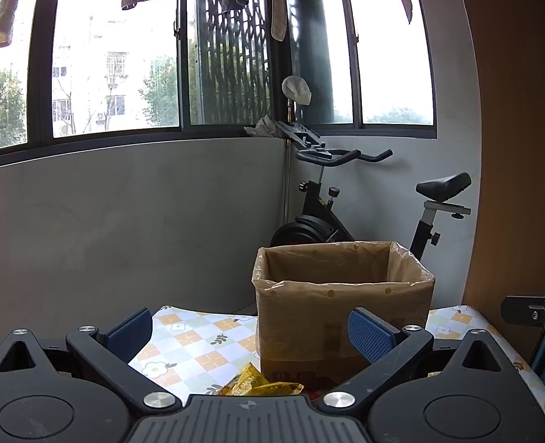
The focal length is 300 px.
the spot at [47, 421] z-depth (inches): 1.5
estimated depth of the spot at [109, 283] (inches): 46.2
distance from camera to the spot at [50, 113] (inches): 39.8
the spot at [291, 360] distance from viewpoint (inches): 18.9
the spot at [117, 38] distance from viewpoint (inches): 46.2
